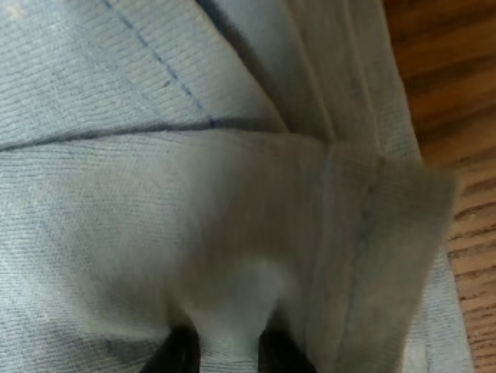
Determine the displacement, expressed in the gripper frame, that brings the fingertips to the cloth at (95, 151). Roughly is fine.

2 centimetres to the left, 4 centimetres up, 0 centimetres back

